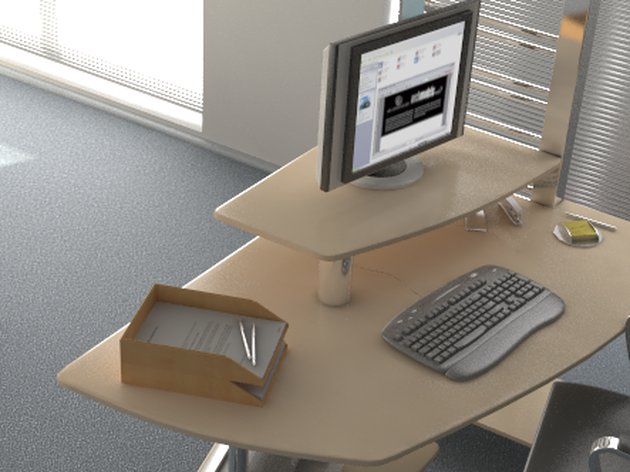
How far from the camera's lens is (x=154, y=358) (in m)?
2.65

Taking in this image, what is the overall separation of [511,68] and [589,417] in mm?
1799

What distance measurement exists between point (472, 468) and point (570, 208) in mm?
808

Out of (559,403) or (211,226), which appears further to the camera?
(211,226)

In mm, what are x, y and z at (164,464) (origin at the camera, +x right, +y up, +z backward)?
(-427, -648, -3577)

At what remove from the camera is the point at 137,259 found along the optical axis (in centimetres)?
452

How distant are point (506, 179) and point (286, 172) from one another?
1.88 ft

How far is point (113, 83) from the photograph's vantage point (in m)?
5.67

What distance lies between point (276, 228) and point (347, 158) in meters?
0.24

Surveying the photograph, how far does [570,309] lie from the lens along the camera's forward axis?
9.99 ft

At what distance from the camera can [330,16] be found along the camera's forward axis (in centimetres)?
471

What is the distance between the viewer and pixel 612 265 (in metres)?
3.24

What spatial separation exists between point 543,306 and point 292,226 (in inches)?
25.0

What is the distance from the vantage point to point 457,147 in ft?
11.2

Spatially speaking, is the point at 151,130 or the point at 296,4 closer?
the point at 296,4

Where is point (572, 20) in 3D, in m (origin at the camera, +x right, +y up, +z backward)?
(0.66, 0.55, -3.24)

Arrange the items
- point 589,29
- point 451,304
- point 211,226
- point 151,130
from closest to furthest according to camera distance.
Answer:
point 451,304 → point 589,29 → point 211,226 → point 151,130

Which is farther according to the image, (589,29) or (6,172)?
(6,172)

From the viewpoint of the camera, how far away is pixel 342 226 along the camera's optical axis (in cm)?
301

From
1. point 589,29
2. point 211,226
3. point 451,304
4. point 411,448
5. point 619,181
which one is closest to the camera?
point 411,448

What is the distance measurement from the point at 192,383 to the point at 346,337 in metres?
0.41

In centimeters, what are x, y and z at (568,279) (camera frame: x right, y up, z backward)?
(64, -11, -317)

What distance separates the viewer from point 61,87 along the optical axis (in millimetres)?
5656
